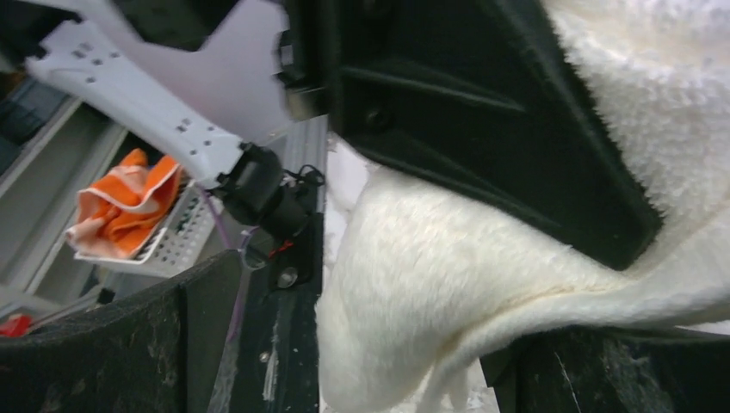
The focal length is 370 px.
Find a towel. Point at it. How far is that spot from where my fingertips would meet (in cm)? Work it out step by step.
Where the fingertips would meet: at (350, 255), depth ≈ 14.9 cm
Towel: at (127, 201), depth ≈ 62.7 cm
Ahead = object depth − fingertip depth = 62.7 − 14.9 = 47.8 cm
Right of the fingertips ≈ -40.0 cm
Down from the fingertips ≈ -3.1 cm
Distance = √(ahead² + right² + down²) = √(47.8² + (-40.0)² + (-3.1)²) = 62.4 cm
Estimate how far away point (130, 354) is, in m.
0.08
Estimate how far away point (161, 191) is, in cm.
65.4
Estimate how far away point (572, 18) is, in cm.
6.4
